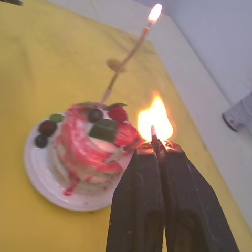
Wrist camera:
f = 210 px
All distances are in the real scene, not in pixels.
- Could you work out the distance between pixel x=62, y=36 and pixel x=222, y=104? Don't use digits.
- Forty-six centimetres
- Is distance camera to pixel x=72, y=188 smaller than 14 centimetres?
- No
- distance from camera to pixel x=62, y=36? Don't use digits.
- Thirty-seven centimetres
- What is the depth value of pixel x=222, y=104? Don't use digits.
- Fifty-nine centimetres
